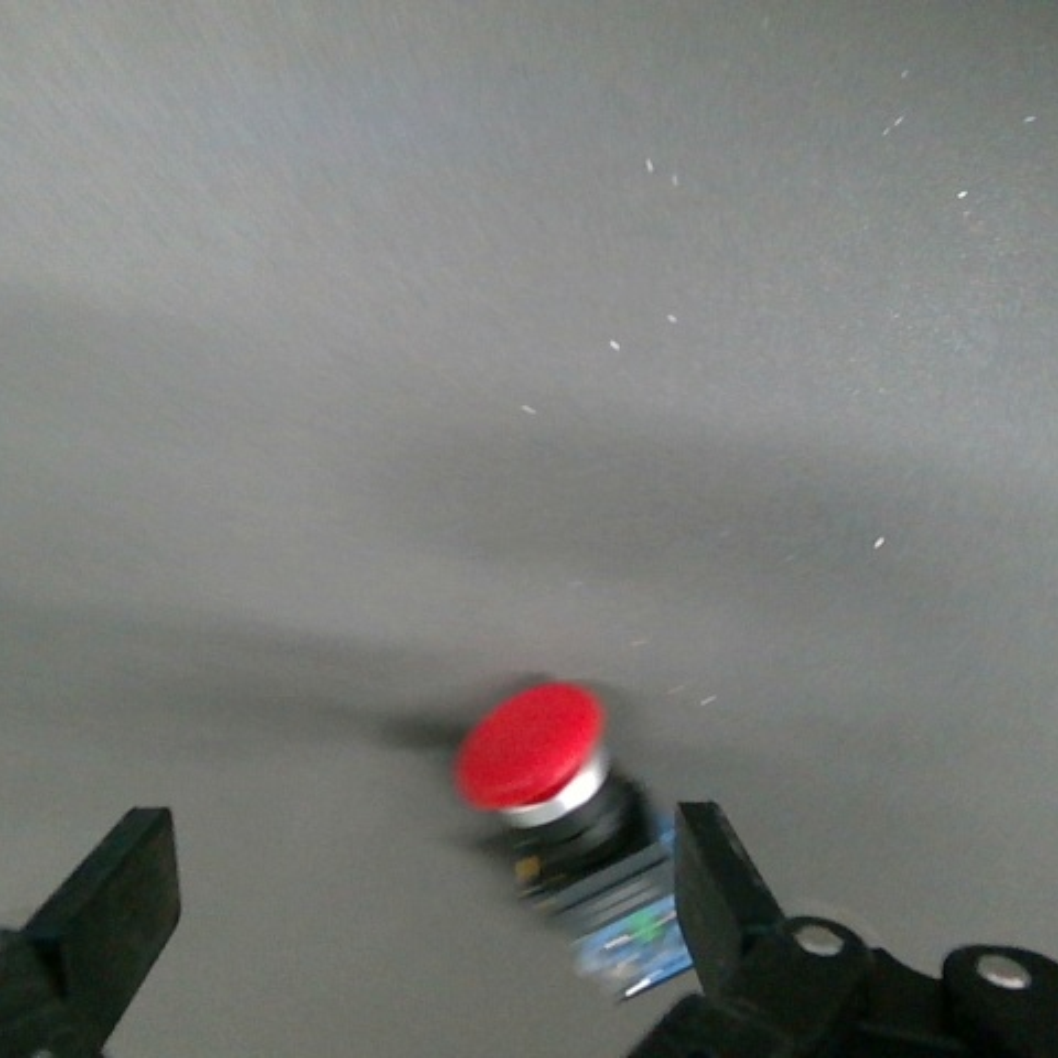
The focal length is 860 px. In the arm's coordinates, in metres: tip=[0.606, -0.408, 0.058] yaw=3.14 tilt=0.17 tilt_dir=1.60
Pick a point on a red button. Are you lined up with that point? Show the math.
Red button: pixel (523, 754)
Where the gripper would land: (443, 704)
Gap right in the image ≈ 0.021 m
Gap up in the image ≈ -0.002 m
Image right, in the arm's axes = (cos(yaw), sin(yaw)) = (cos(3.14), sin(3.14)) = (-1.000, 0.002)
Image up, in the arm's axes = (-sin(yaw), cos(yaw)) = (-0.002, -1.000)
Move = gap right × image right + gap up × image up = 0.021 × (-1.000, 0.002) + (-0.002) × (-0.002, -1.000) = (-0.021, 0.002) m
Target = tip + move = (0.606, -0.408) + (-0.021, 0.002) = (0.585, -0.406) m
Distance to move = √((-0.021)² + 0.002²) = 0.021 m
Lined up (within 0.02 m)? 0.021 ≥ 0.02, so no
